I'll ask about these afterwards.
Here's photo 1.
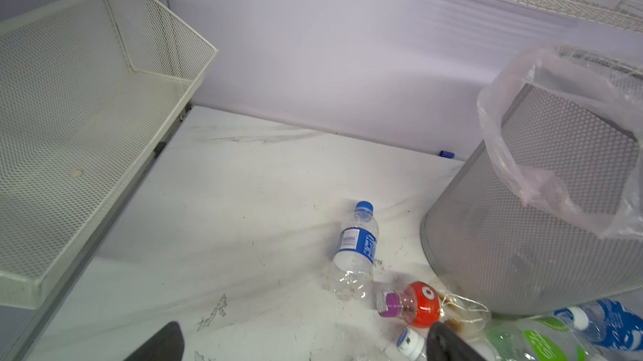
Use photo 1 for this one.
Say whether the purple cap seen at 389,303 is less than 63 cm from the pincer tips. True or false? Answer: True.
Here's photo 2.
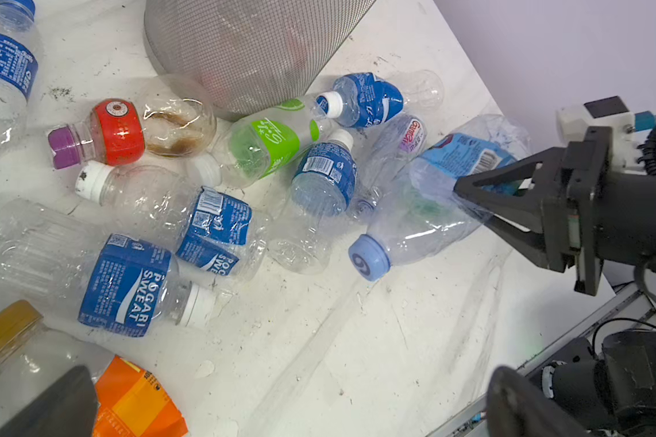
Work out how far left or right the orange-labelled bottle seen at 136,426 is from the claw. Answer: Left: 11 cm.
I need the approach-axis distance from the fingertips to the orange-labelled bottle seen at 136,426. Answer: 10 cm.
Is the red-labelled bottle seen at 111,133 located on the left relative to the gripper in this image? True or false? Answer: True.
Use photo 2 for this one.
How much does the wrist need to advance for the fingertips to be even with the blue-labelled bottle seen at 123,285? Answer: 15 cm.
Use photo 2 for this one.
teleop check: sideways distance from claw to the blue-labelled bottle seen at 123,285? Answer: Left: 12 cm.
